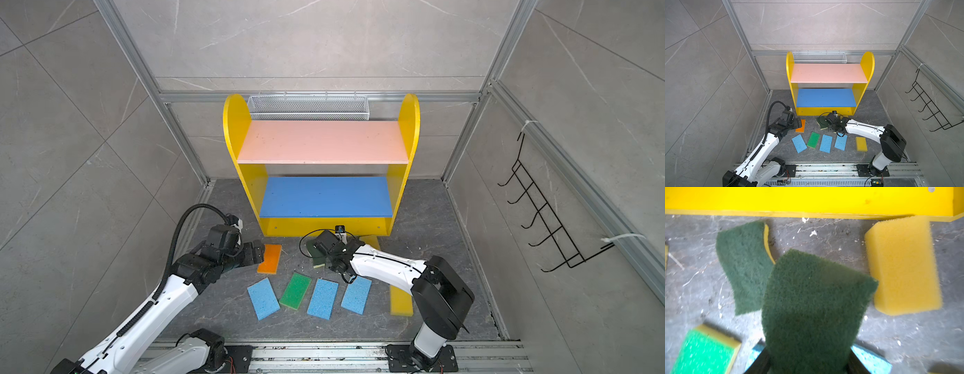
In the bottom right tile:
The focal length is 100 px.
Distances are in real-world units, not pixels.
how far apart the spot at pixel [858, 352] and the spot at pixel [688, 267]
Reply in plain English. Close to 10.9in.
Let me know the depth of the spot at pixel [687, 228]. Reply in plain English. Close to 6.4in.
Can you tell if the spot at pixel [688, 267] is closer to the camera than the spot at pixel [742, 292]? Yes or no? No.
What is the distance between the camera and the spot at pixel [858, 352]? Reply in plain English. It's 5.6in away.
